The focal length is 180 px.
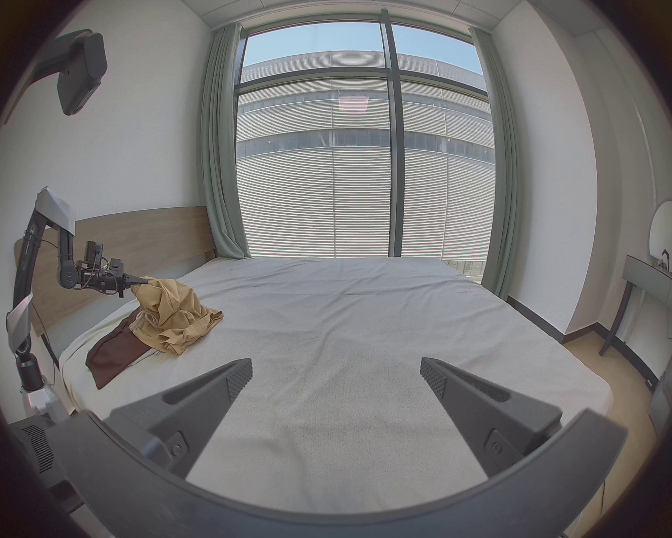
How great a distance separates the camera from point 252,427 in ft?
0.844

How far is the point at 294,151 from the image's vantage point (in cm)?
134.3

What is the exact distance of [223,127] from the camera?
109.8 centimetres

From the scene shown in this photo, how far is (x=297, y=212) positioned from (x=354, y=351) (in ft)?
4.251

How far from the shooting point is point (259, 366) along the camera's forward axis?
1.351ft

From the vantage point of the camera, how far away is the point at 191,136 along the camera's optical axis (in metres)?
1.074

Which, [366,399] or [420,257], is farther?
[420,257]

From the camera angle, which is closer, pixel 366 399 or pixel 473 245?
pixel 366 399

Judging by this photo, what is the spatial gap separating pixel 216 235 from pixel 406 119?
1.846 m

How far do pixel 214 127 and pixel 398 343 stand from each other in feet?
6.325

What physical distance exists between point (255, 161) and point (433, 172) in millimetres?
1507

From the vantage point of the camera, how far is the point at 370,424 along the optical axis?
0.885 ft

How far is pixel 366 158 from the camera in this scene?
1.366 metres

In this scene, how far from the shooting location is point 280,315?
64.5cm

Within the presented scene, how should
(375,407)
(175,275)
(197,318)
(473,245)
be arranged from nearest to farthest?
(375,407) → (197,318) → (175,275) → (473,245)

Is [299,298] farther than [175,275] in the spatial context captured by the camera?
No

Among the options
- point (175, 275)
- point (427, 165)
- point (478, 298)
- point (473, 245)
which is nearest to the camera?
point (478, 298)

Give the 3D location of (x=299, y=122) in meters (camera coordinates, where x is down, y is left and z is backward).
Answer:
(-1.251, 0.306, -1.268)

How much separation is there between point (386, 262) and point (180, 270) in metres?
1.532

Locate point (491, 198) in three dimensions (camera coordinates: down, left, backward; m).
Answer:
(-0.642, -1.424, -1.270)

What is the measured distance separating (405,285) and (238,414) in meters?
0.844

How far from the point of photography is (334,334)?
1.782 feet

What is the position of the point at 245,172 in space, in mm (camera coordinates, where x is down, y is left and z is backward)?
(-847, 794, -1376)
